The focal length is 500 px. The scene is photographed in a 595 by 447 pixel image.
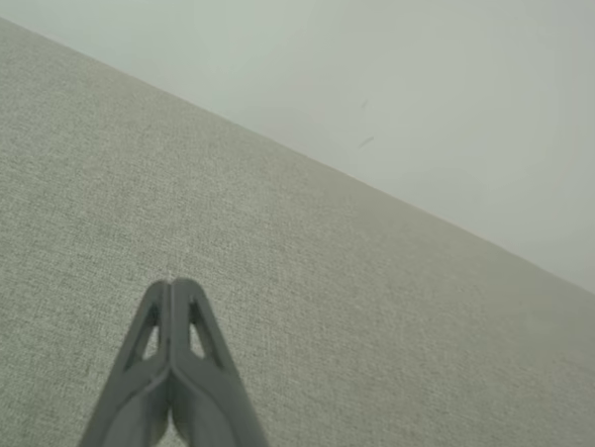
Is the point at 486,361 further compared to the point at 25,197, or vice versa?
the point at 486,361

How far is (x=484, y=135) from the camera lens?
2.315 ft

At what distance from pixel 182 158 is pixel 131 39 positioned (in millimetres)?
324

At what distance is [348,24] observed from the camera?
610mm

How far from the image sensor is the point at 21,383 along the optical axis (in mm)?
151

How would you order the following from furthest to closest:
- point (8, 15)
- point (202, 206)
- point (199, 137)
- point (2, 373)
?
point (8, 15), point (199, 137), point (202, 206), point (2, 373)

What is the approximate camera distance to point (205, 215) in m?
0.28

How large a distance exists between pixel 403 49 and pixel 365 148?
0.12 m

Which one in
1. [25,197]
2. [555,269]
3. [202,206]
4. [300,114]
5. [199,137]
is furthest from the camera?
[555,269]

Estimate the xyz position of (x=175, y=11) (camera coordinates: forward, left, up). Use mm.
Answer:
(567, 137, 241)

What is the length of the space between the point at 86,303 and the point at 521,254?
0.74 metres

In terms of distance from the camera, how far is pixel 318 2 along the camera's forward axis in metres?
0.59

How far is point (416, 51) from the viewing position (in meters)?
0.64

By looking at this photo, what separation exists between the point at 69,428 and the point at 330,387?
0.413ft

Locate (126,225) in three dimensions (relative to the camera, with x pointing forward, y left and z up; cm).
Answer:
(23.8, 8.5, 0.0)

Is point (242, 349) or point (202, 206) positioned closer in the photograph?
point (242, 349)

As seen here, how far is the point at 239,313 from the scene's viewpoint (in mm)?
237

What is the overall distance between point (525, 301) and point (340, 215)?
17.7 cm

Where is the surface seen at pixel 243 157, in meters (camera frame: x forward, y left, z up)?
(0.386, 0.041, 0.051)

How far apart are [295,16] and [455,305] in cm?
38.5

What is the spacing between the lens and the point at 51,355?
165mm

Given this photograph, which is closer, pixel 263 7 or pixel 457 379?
pixel 457 379

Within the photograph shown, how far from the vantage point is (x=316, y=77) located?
0.63m
